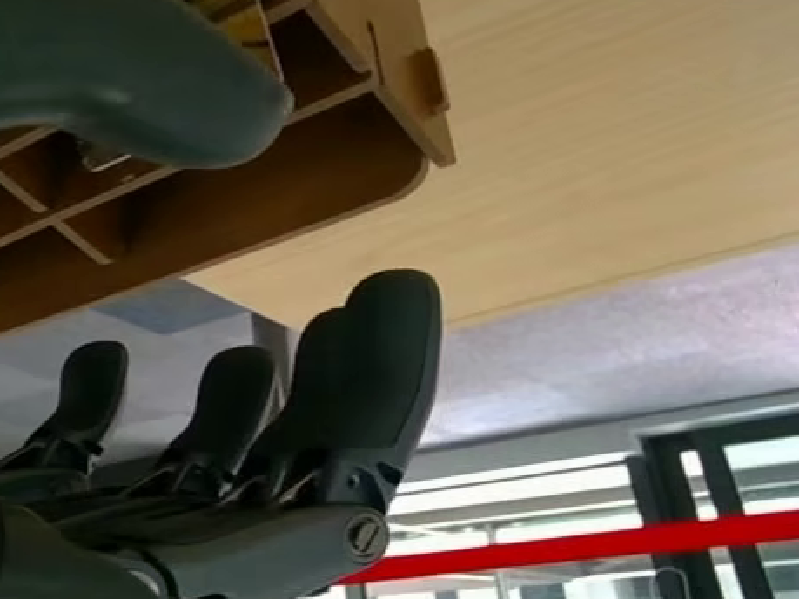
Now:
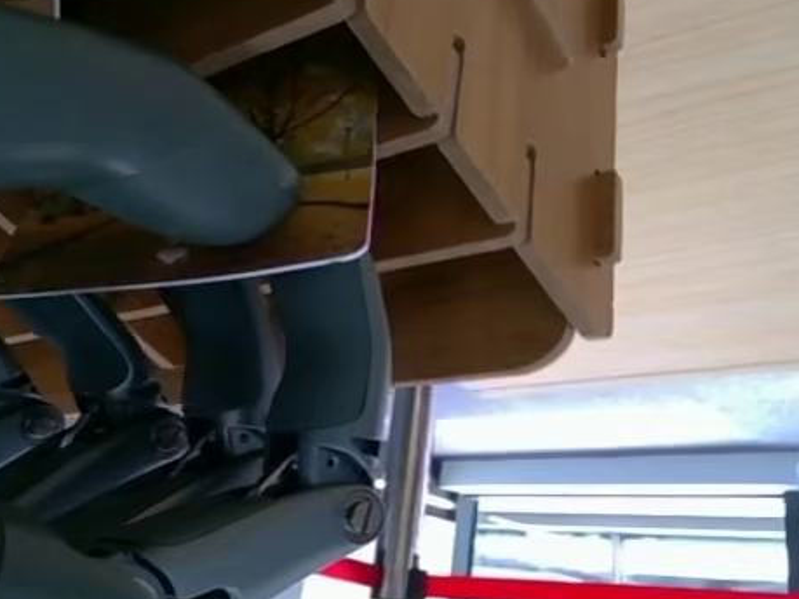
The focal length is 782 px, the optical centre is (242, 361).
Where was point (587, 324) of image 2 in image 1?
[437, 153]
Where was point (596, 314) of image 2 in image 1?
[442, 147]
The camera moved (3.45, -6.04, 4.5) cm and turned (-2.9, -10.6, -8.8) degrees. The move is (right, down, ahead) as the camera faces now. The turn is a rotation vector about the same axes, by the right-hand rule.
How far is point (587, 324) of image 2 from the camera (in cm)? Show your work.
Same point in image 1: (437, 153)
Lens distortion: small
Without the rotation = (437, 153) rotated by (2.9, 10.6, 8.8) degrees = (640, 140)
Disparity in y = 140 - 324 = -184 px
Pixels from centre = 140 - 361 = -221 px
Depth = (focal length * move down - pixels from centre * move ahead) / disparity = (782 * (-6.04) - (-221) * 4.5) / (-184) = (-4723.28 - (-994.5)) / (-184) = -3728.78 / (-184) = 20.3 cm
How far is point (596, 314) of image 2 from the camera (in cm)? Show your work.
Same point in image 1: (442, 147)
Lens distortion: small
Without the rotation = (442, 147) rotated by (2.9, 10.6, 8.8) degrees = (647, 134)
Disparity in y = 134 - 314 = -180 px
Pixels from centre = 134 - 361 = -227 px
Depth = (focal length * move down - pixels from centre * move ahead) / disparity = (782 * (-6.04) - (-227) * 4.5) / (-180) = (-4723.28 - (-1021.5)) / (-180) = -3701.78 / (-180) = 20.6 cm
